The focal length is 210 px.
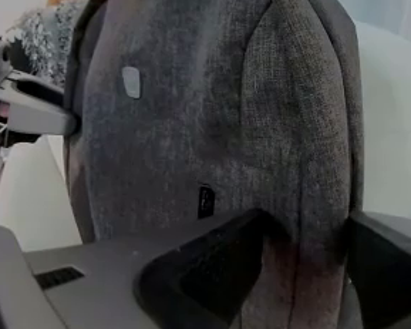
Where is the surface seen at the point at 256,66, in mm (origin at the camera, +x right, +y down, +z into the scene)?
(21, -44, 90)

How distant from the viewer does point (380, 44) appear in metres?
0.109

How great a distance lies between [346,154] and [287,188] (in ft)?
0.101

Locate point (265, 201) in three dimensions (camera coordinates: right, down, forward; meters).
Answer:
(0.027, 0.019, 0.104)

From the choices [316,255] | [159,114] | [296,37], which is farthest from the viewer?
[159,114]

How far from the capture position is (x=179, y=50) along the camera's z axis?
11.9 cm

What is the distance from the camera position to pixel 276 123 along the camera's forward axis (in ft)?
0.299

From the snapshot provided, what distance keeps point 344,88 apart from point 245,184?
2.61 inches

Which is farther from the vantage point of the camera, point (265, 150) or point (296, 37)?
point (265, 150)

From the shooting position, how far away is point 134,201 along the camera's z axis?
153 mm

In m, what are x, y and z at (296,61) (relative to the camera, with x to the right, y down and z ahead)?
(0.034, -0.041, 0.074)

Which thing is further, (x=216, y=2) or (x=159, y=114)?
(x=159, y=114)

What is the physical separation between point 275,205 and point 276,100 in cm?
5.0

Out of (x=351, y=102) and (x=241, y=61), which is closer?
(x=351, y=102)

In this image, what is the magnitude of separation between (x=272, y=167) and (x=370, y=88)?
0.095 m

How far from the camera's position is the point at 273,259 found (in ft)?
0.354

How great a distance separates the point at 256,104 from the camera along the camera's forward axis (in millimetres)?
95

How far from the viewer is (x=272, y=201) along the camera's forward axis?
0.102m

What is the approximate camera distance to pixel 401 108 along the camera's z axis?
0.100 metres

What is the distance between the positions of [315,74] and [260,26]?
38 millimetres

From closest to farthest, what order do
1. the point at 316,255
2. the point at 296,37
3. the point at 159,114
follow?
the point at 296,37 → the point at 316,255 → the point at 159,114

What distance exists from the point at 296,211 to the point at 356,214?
2.9 cm

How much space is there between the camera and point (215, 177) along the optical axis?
0.118 metres
